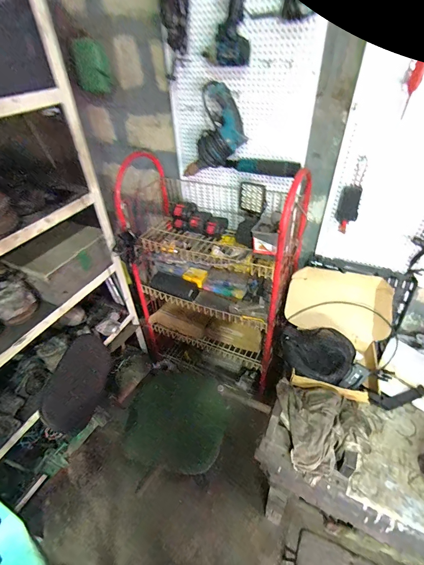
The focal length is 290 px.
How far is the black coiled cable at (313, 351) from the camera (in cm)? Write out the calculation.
Endpoints: (280, 343), (353, 362)
Physical size ~ 26.0 cm
Size in the image = sqrt((353 - 280)**2 + (362 - 343)**2) = 75 px
Distance from the camera = focal length * physical size / size in the image = 290 * 26.0 / 75 = 100.5 cm
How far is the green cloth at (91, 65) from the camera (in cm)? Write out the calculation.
Endpoints: (83, 36), (98, 95)
Physical size ~ 21.6 cm
Size in the image = sqrt((98 - 83)**2 + (95 - 36)**2) = 61 px
Distance from the camera = focal length * physical size / size in the image = 290 * 21.6 / 61 = 102.7 cm
